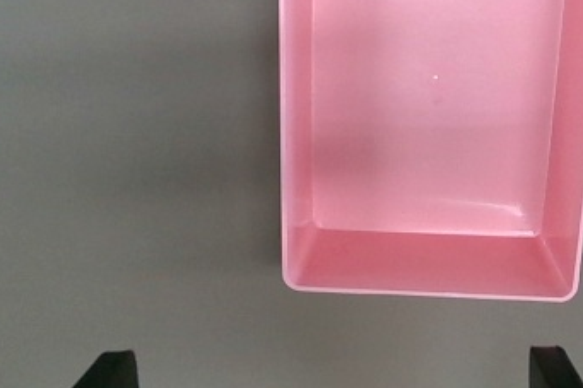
Under 20 centimeters from my fingertips to the pink bin at pixel (435, 93)? (yes/no)
=> No
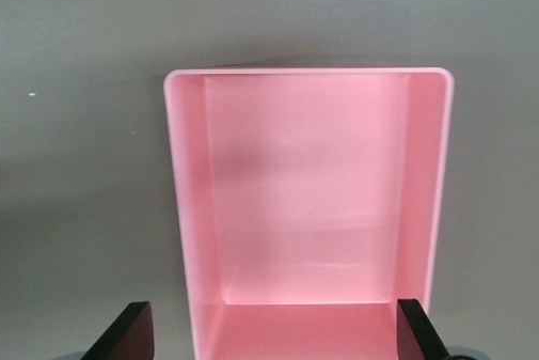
Under 45 centimeters from my fingertips to the pink bin at pixel (428, 188)? (yes/no)
=> Yes
